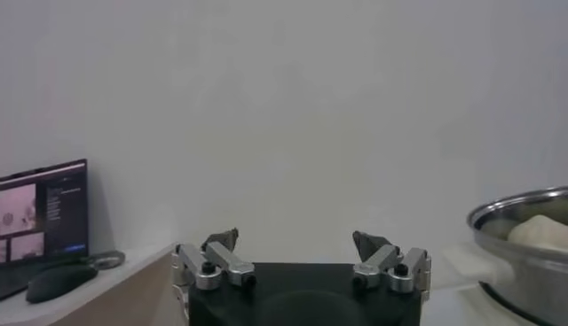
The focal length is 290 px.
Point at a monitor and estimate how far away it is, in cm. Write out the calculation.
Location: (44, 207)
Edge pixels: (42, 168), (44, 260)
Size in pixels = √((44 - 42)² + (260 - 168)²) = 92 px
Actual size ≈ 24.3 cm
Depth = focal length × actual size / size in pixels = 290 × 24.3 / 92 = 76.6 cm
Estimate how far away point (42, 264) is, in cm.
72.7
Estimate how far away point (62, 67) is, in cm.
79.6
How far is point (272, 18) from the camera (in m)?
0.706
